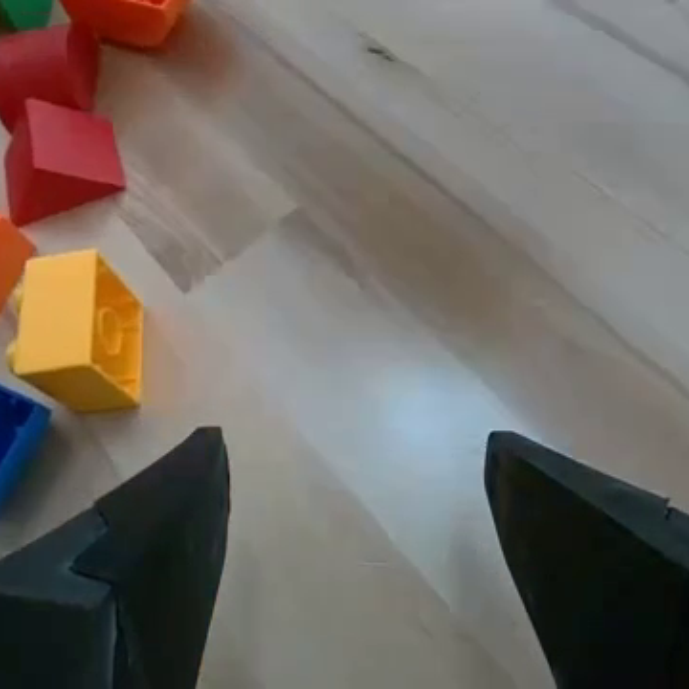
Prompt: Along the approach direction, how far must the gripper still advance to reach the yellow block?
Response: 4.4 cm.

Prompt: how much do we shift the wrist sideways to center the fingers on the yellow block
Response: Left by 6.5 cm.

